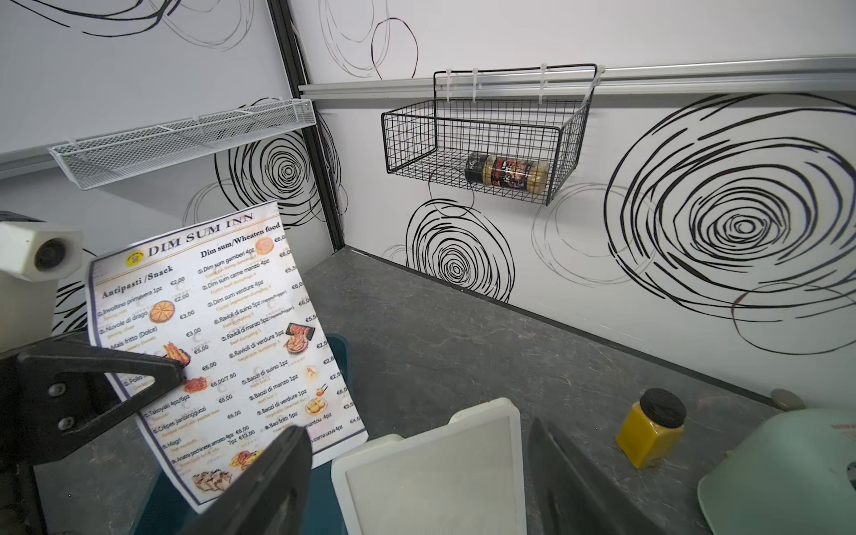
- What's the distance from my viewpoint to the menu?
- It's 214 millimetres away.
- Checking alignment with the menu: does the arm go left or right?
- Should be left.
